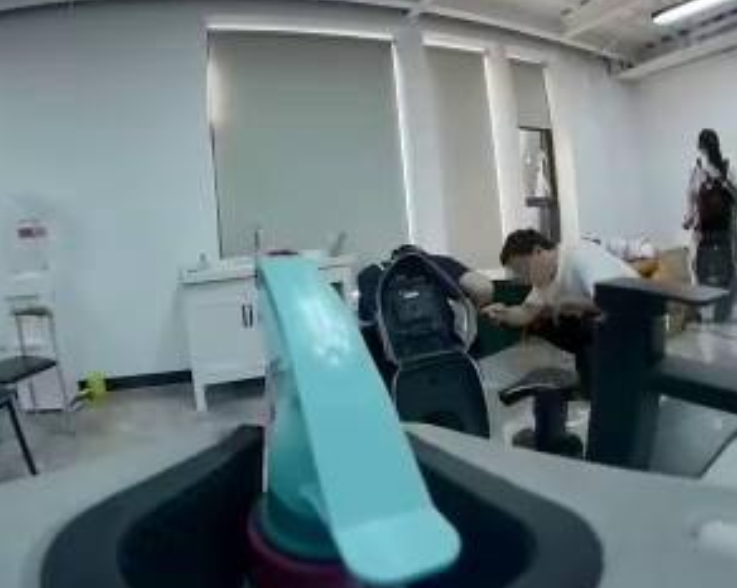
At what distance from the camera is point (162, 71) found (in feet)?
7.033

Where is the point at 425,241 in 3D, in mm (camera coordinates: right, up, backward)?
(488, 446, -3227)

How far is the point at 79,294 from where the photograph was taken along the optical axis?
211.2cm

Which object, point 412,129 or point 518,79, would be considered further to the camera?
point 518,79

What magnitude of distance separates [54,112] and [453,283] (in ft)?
8.906

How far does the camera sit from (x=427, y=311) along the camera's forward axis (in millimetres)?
1447

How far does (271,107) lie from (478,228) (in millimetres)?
2148

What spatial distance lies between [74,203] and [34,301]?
708 mm

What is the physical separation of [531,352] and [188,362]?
249.4cm

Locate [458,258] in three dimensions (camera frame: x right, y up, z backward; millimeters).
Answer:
(818, 313, -3453)

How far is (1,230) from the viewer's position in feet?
5.991

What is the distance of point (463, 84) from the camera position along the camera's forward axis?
327.3 centimetres

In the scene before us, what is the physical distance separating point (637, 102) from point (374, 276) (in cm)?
485.4

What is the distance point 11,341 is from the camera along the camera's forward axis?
1.854m

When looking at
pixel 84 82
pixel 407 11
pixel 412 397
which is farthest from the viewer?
pixel 407 11

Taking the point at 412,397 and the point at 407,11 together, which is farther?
the point at 407,11

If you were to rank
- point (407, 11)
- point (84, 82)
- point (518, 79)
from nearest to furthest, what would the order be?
point (84, 82) → point (407, 11) → point (518, 79)

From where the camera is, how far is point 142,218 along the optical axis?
224.1cm

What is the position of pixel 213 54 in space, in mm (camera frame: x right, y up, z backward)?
(-1126, 1770, -2325)

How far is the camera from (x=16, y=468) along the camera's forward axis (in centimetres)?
131.2

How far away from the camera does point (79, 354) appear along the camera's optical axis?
7.046 ft

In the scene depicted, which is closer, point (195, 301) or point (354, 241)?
point (195, 301)

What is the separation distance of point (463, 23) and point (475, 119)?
3.118 feet
